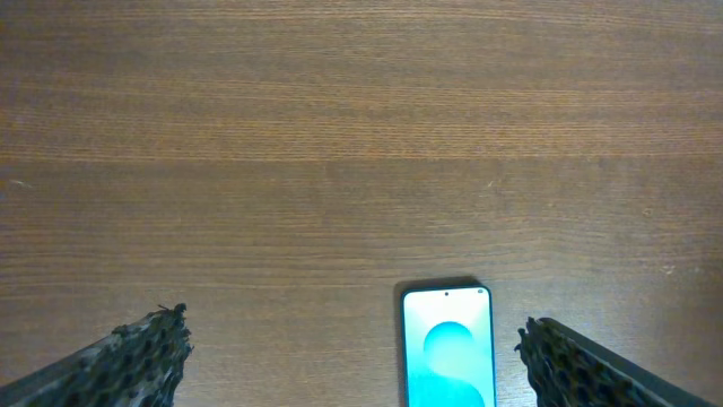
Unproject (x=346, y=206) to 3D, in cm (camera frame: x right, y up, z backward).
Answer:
(-1.3, -0.2, -30.5)

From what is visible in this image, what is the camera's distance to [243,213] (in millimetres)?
298

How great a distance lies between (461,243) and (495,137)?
0.317ft

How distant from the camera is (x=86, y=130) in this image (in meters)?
0.290

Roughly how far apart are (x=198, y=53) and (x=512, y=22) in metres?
0.270

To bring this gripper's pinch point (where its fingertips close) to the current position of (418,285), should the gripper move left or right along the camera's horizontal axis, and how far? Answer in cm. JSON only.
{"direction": "right", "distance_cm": 4.8}

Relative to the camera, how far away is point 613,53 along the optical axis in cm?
32.8

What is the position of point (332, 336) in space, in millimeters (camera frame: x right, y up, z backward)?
(-24, -109, -302)

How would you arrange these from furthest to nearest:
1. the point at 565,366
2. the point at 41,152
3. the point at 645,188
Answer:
the point at 645,188 > the point at 41,152 > the point at 565,366

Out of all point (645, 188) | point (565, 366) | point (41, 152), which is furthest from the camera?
point (645, 188)

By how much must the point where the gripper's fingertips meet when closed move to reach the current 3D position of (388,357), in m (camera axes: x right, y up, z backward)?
(0.023, -0.094, -0.210)

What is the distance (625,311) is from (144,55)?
1.526 ft

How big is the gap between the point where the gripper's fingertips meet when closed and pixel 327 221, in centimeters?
21.1

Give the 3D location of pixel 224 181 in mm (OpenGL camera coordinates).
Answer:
(-112, 19, -298)

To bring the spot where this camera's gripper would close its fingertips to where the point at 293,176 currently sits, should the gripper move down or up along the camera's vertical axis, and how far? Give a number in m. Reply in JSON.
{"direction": "up", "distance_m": 0.056}

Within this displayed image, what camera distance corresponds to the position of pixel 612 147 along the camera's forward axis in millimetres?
326

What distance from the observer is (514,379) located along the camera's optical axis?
0.314 metres

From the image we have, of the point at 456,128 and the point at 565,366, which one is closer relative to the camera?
the point at 565,366

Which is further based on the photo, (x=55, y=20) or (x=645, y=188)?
(x=645, y=188)

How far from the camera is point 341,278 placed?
0.304m

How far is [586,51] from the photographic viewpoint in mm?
326

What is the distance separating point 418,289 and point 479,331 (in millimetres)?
61

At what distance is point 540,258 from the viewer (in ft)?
1.044

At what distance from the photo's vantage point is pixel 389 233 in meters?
0.308

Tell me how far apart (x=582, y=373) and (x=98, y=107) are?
35.3 centimetres

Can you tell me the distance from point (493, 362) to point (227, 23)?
356mm

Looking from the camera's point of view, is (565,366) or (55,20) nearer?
(565,366)
